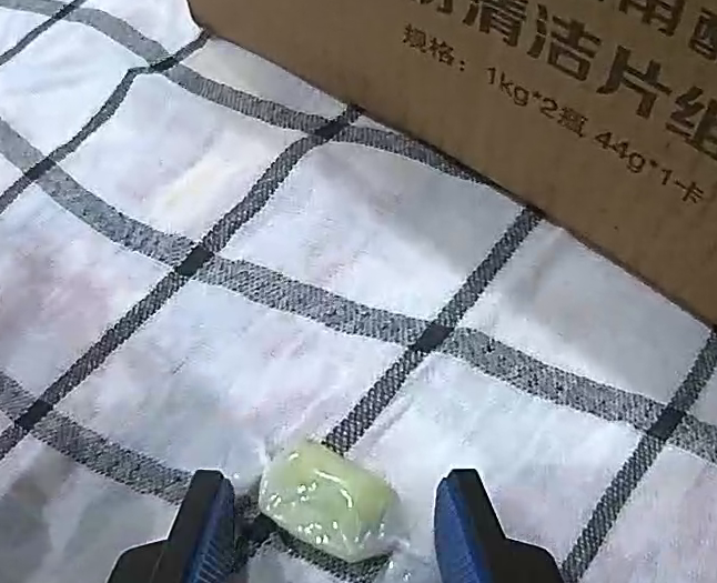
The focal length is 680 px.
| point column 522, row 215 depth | 17 cm |
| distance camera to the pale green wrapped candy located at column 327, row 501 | 12 cm |
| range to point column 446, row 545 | 11 cm |
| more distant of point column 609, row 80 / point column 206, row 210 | point column 206, row 210 |
